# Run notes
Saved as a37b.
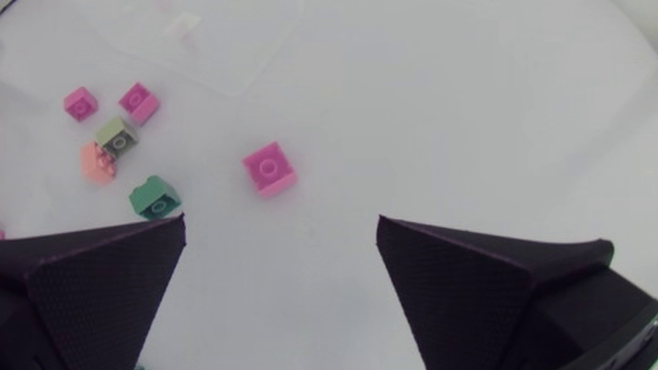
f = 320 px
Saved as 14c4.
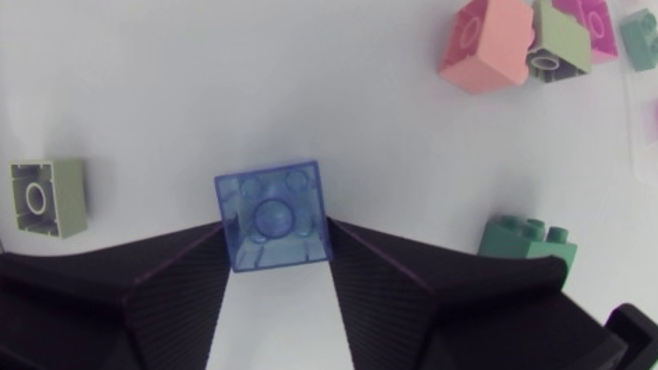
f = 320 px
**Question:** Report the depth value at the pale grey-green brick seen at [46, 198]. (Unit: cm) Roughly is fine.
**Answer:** 9

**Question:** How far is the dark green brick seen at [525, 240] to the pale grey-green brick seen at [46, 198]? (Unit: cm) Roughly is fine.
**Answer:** 18

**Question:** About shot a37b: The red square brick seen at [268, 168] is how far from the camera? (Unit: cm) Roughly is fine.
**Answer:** 24

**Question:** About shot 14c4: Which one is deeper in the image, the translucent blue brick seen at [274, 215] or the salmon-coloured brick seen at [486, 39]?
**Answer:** translucent blue brick

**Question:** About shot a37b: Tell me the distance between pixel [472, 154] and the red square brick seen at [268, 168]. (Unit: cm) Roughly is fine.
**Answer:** 17

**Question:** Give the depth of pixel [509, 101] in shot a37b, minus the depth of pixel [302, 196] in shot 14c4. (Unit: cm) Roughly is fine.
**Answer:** 15

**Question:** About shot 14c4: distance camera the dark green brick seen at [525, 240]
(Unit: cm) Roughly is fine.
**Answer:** 10

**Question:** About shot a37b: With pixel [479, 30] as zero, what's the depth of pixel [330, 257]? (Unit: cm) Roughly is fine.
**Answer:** -7

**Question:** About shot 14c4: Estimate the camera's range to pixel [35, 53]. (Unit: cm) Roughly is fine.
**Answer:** 10

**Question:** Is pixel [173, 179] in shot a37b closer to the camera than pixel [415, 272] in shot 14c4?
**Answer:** no

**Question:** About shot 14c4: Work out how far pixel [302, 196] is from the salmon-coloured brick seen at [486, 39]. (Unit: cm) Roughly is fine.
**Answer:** 9

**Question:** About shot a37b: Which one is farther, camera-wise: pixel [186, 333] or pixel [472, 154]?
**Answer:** pixel [472, 154]

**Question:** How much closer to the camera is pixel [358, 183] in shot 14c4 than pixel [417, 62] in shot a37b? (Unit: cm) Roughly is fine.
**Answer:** 17

